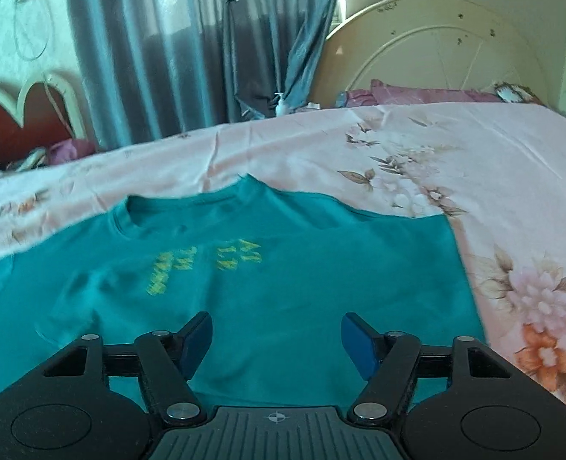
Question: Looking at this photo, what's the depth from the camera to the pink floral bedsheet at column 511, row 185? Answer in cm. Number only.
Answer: 35.7

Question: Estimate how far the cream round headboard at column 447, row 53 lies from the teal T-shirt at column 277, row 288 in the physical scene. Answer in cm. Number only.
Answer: 187.2

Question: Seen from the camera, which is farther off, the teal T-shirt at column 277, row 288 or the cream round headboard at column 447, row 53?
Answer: cream round headboard

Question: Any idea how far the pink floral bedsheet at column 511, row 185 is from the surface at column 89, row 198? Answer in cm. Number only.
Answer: 59.4

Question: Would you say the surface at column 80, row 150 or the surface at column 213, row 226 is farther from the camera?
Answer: surface at column 80, row 150

